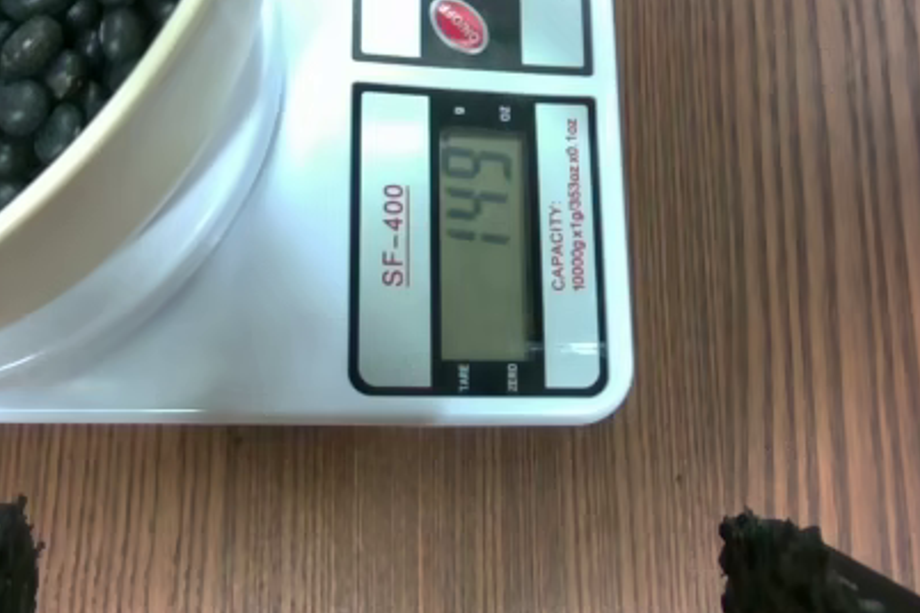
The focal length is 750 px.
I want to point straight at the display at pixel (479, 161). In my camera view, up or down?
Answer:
Up from the camera's view.
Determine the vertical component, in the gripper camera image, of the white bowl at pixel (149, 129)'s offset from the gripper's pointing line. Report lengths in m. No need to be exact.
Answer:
Move 0.05 m up.
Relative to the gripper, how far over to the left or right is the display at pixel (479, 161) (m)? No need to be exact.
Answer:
It comes to 0.02 m right.
